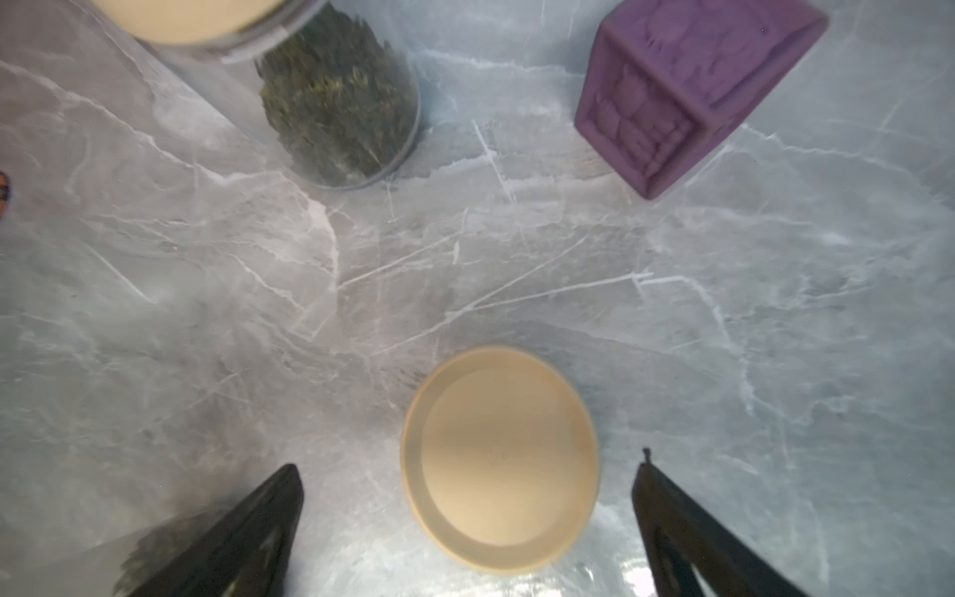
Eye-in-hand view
The gripper backs away from the purple cube seen at (x=688, y=60) by moving to the left.
Looking at the image, the purple cube seen at (x=688, y=60) is positioned relative to the round beige lid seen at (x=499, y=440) in this vertical direction: up.
compared to the purple cube seen at (x=688, y=60), the round beige lid is more to the left in this shot.
